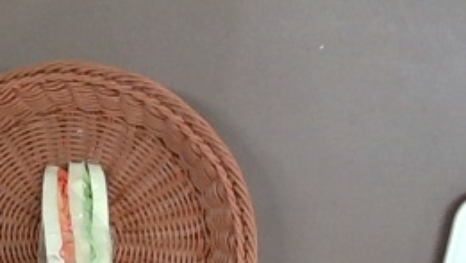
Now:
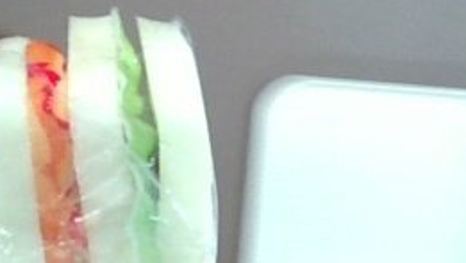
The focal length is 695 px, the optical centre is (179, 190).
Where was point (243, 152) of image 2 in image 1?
[429, 252]
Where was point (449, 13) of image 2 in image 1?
out of view
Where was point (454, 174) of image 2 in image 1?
out of view
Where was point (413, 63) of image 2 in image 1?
out of view
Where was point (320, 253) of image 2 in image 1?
out of view
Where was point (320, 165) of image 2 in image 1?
out of view
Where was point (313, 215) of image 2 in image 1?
out of view
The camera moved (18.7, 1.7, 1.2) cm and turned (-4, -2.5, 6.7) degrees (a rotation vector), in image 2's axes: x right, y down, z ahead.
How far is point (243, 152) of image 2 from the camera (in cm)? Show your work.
Same point in image 1: (429, 252)
Lens distortion: small
With the camera's turn undone = (429, 252) rotated by (4, 2.5, -6.7) degrees = (466, 172)
Shift in x = 466 - 243 = 223 px
Pixels from centre = 466 - 179 = 287 px
Depth = (focal length * move right - pixels from centre * move ahead) / shift = (695 * 18.7 - 287 * 1.2) / 223 = (12996.5 - 344.4) / 223 = 12652.1 / 223 = 56.7 cm
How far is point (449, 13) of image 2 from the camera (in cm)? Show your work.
Same point in image 1: out of view, so can't triangulate
Depth ~ 53.7 cm
